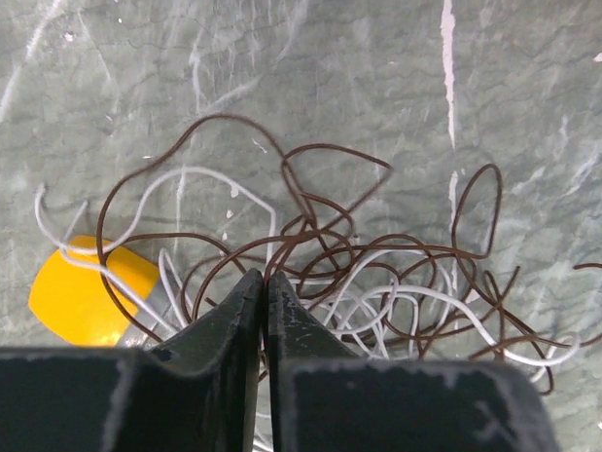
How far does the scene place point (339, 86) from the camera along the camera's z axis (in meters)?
0.18

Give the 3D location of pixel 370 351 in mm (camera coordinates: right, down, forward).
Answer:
(34, 62, 209)

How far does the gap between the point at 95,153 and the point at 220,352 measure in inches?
5.29

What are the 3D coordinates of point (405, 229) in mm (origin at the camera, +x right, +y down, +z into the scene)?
(49, 2, 200)

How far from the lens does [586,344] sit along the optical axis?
8.54 inches

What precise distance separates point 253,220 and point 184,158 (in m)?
0.04

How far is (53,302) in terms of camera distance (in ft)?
0.55

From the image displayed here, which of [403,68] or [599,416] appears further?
[599,416]

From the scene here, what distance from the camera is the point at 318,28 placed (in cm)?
17.4

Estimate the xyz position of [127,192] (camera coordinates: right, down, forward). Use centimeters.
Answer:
(-7.6, -1.5, 18.0)

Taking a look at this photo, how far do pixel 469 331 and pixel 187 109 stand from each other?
0.17 meters

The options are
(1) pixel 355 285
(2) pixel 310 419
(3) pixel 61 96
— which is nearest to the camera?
(2) pixel 310 419

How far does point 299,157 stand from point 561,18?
0.422 ft

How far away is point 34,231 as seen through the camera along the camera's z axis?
0.18m

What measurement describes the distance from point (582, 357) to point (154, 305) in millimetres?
223

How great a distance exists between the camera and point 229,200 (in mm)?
186

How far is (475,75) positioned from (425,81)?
0.074 ft

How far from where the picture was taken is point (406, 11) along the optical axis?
6.96 inches

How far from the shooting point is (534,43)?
0.19 meters

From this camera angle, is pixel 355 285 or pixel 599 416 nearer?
pixel 355 285

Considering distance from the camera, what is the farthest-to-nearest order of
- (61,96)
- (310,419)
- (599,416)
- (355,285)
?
(599,416) > (355,285) > (61,96) > (310,419)

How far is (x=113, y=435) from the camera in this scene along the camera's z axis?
0.03 m

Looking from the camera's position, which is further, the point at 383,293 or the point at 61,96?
the point at 383,293
